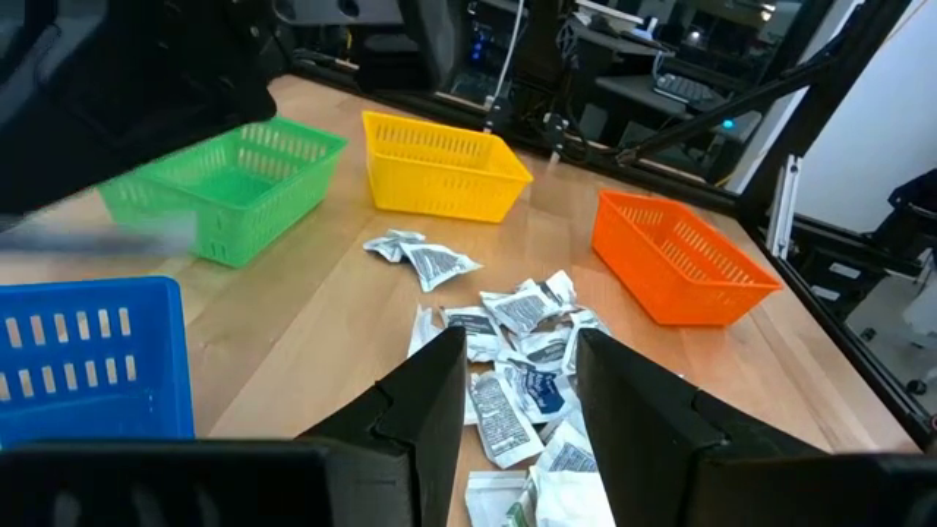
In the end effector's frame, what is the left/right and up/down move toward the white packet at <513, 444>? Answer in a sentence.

Move the gripper 1.0 centimetres right and 11.2 centimetres down.

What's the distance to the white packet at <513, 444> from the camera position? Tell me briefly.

24.3 centimetres, roughly.

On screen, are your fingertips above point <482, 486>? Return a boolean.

True.

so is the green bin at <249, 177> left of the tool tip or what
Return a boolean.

True

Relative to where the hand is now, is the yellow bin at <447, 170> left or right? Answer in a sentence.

It's left for the yellow bin at <447, 170>.

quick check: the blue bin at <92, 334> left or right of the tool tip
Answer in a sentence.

For the blue bin at <92, 334>, it's left.

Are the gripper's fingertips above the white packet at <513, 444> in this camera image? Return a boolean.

True.

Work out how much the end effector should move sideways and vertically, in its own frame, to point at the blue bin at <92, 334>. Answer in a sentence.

In the tool frame, pointing the fingers straight at the blue bin at <92, 334> calls for a shift of 17.0 centimetres left and 3.8 centimetres down.

